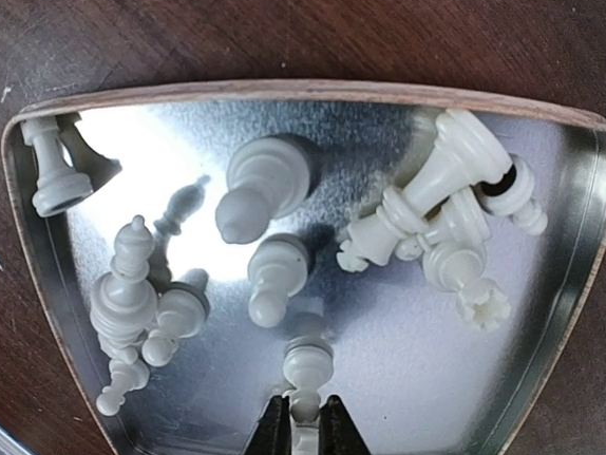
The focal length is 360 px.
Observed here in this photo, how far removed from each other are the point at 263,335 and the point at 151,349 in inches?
1.38

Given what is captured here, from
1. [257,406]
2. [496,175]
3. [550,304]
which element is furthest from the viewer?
[257,406]

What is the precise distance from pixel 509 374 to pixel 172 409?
13.1cm

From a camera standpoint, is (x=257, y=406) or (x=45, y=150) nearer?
(x=45, y=150)

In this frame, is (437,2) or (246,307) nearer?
(437,2)

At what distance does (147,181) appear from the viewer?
88 mm

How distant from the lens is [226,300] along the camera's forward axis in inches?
3.99

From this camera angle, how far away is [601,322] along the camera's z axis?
0.330 feet

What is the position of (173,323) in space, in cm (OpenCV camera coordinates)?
(-3.6, 2.7, 9.5)

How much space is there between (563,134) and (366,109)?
0.053 metres

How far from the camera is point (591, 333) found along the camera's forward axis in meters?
0.102

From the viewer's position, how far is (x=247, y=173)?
0.246 feet

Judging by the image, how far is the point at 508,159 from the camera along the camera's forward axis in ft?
0.210

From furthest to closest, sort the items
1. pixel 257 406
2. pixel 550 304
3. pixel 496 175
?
pixel 257 406 → pixel 550 304 → pixel 496 175

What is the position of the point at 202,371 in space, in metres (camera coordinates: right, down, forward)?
(-0.035, 0.050, 0.115)

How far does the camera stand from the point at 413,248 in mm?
83

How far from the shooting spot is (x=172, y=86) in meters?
0.071

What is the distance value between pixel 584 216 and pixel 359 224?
0.066 meters

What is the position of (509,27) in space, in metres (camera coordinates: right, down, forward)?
(0.051, -0.049, 0.068)

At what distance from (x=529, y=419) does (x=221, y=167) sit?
6.38 inches

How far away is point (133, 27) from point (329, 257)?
3.11 inches

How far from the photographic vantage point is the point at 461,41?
0.071m
